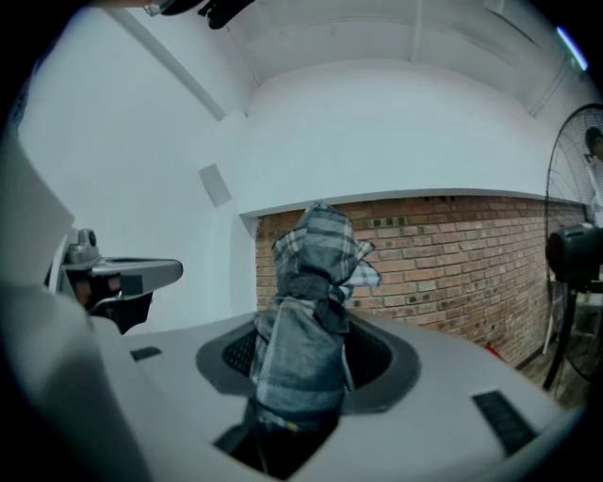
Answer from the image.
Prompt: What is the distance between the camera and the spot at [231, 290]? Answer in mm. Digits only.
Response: 666

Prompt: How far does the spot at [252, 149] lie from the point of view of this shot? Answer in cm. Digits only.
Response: 83.9

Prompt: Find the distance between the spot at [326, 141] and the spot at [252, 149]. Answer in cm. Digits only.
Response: 50.0

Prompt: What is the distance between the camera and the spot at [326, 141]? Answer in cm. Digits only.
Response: 70.7

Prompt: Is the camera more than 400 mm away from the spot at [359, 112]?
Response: yes

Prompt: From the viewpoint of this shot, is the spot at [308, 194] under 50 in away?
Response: yes

